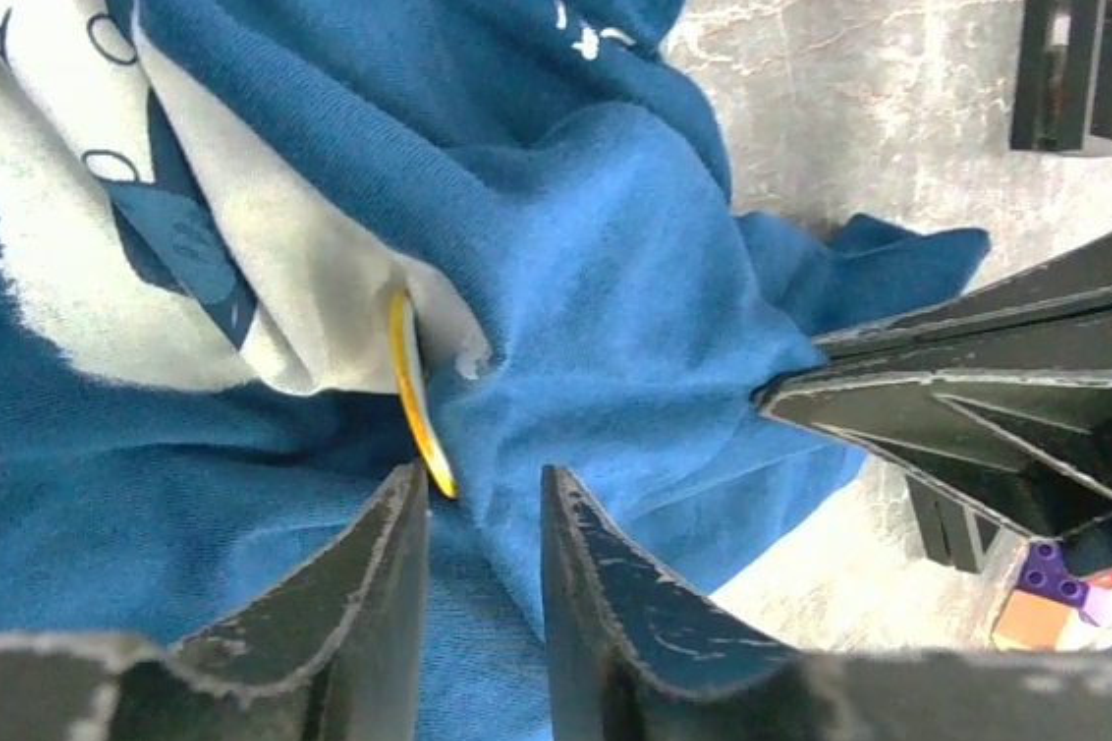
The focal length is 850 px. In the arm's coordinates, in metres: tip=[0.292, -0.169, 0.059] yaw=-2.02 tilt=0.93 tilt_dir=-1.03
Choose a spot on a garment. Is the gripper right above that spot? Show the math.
Garment: at (79, 144)
Where the gripper would land: (469, 478)
Gap right in the picture ≈ -0.056 m
Gap up in the picture ≈ 0.057 m
Picture right, in the arm's axes = (cos(yaw), sin(yaw)) = (cos(-2.02), sin(-2.02)) = (-0.434, -0.901)
Picture up, in the arm's axes = (-sin(yaw), cos(yaw)) = (0.901, -0.434)
Move = gap right × picture right + gap up × picture up = -0.056 × (-0.434, -0.901) + 0.057 × (0.901, -0.434) = (0.076, 0.026) m
Goal = tip + move = (0.292, -0.169) + (0.076, 0.026) = (0.368, -0.143) m
Distance to move = √(0.076² + 0.026²) = 0.080 m
Lined up (within 0.02 m)? 0.080 ≥ 0.02, so no
